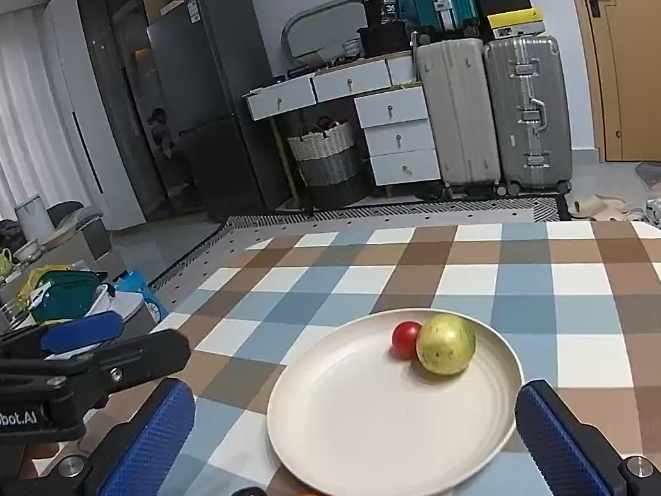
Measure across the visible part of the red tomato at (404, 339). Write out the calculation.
Physical span: about 3.5 cm
Opposite edges: (402, 359), (408, 320)
Span in the image = sqrt((408 - 402)^2 + (359 - 320)^2) = 39 px
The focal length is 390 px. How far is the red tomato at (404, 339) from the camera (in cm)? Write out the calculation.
Distance = focal length * physical span / span in the image = 390 * 3.5 / 39 = 35.0 cm
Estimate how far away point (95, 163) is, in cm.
279.1
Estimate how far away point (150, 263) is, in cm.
221.0
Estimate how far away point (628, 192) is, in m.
1.491
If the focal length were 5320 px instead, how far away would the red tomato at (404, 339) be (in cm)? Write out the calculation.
Distance = focal length * physical span / span in the image = 5320 * 3.5 / 39 = 477.4 cm
